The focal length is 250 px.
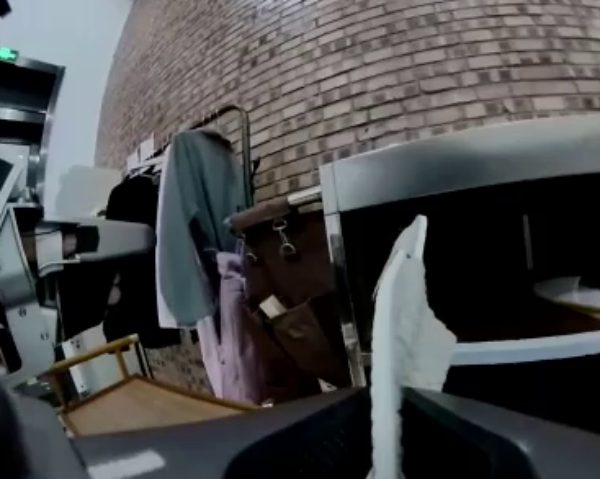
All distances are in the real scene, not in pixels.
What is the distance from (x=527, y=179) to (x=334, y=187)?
10.35 inches

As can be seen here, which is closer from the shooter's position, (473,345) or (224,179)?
(473,345)

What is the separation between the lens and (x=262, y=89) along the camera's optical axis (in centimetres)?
109.5

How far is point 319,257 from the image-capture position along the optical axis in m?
0.430

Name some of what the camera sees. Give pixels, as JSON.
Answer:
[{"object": "slipper", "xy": [393, 335]}]

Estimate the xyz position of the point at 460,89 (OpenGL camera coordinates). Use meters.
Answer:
(0.479, 0.520, -0.634)

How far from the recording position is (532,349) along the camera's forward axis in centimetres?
21.6

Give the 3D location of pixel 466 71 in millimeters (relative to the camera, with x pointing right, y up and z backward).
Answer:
(500, 593, -619)

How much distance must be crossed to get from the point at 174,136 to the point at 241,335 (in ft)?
1.852

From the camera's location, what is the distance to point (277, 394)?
52.9 centimetres

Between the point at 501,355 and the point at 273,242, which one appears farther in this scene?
the point at 273,242

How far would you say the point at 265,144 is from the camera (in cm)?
107.1

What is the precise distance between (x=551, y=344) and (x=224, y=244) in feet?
2.726

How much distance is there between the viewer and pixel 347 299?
1.166 feet

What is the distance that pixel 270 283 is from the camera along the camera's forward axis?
501 mm

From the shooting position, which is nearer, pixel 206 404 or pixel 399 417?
pixel 399 417

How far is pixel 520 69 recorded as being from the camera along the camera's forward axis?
0.514 m

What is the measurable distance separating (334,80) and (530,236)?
34.95 inches
